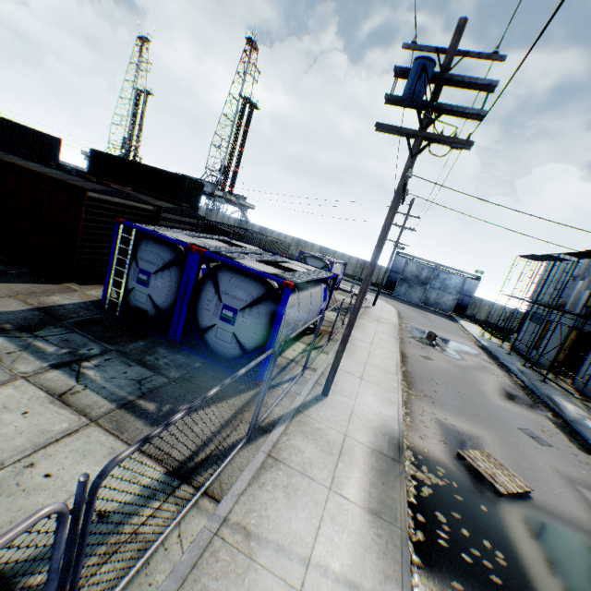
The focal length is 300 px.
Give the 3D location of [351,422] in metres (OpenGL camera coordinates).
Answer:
(1.49, -3.38, -7.87)

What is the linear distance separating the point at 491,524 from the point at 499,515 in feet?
1.57

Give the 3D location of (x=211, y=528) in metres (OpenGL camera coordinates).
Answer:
(-1.19, -3.31, -4.20)

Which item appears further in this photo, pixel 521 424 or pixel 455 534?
pixel 521 424

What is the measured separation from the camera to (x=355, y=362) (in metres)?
12.2

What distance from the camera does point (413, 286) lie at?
4281 centimetres

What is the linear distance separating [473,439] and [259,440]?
743 cm

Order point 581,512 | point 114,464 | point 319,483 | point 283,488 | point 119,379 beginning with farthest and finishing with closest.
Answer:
point 581,512 → point 119,379 → point 319,483 → point 283,488 → point 114,464

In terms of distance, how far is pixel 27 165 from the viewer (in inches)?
443

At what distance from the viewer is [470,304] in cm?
4094

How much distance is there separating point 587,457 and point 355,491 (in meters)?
11.0

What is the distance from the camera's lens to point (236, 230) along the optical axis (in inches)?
972

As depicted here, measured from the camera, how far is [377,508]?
17.8ft

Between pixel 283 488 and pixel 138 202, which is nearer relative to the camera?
pixel 283 488

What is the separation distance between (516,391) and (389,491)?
14289 millimetres

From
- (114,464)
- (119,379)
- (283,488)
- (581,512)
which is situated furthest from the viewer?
(581,512)

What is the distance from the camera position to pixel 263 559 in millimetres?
4027

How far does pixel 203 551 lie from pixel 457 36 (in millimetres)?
10942

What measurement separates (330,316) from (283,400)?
11.0 meters

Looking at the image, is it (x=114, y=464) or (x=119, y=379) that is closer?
(x=114, y=464)

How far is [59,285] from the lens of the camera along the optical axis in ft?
34.2

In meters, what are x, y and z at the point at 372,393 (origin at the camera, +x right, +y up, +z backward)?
(2.58, -3.29, -9.90)

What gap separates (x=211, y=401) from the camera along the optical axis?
22.7 ft
